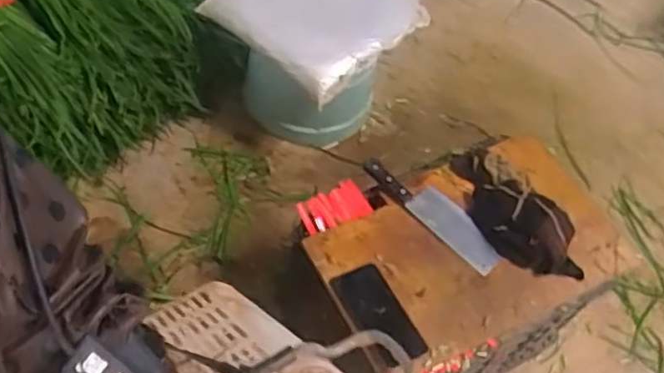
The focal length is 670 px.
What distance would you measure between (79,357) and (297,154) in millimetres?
1124

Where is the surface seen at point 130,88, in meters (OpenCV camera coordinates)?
(-0.397, -0.189, 1.307)

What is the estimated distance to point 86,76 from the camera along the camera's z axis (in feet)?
4.211

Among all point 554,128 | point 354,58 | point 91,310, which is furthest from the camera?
point 554,128

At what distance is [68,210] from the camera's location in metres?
0.385

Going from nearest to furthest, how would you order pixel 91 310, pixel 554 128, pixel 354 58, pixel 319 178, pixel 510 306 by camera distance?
1. pixel 91 310
2. pixel 510 306
3. pixel 354 58
4. pixel 319 178
5. pixel 554 128

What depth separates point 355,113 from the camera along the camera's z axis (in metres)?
1.453

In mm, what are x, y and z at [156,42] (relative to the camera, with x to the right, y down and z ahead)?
(-350, -281, 1335)

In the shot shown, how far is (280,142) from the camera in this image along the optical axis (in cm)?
145.7

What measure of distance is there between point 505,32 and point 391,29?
0.546 meters

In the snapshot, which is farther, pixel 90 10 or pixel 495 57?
pixel 495 57

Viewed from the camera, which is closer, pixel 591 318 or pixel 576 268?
pixel 576 268

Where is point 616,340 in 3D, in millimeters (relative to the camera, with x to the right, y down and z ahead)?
(546, 300, 1319)

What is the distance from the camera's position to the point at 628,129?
1630 millimetres

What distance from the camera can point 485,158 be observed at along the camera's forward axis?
1161 mm

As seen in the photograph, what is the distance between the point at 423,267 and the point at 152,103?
2.298ft

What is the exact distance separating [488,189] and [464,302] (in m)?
0.206

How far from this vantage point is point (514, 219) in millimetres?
1078

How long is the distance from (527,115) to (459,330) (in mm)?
724

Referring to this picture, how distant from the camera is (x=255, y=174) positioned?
1402mm

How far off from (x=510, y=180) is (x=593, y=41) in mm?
745

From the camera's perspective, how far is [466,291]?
40.67 inches

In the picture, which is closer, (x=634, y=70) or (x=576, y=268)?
(x=576, y=268)
